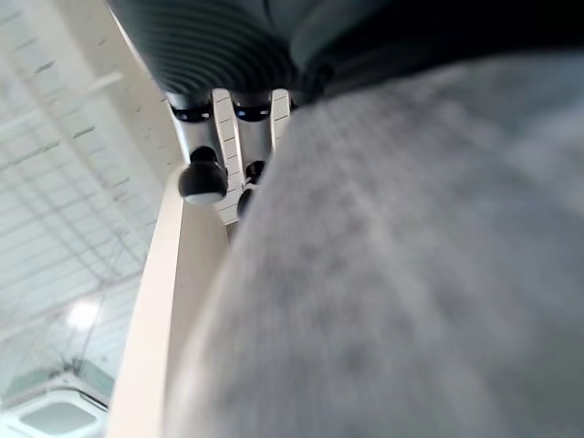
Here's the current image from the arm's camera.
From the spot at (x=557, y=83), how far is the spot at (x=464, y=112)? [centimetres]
1.2 centimetres
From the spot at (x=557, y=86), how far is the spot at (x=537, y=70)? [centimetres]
0.4 centimetres
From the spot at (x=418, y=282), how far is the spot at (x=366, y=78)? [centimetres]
3.9 centimetres
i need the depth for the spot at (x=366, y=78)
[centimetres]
5.4 centimetres
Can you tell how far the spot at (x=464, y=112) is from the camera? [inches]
1.9 inches
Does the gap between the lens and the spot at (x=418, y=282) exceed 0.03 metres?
Yes
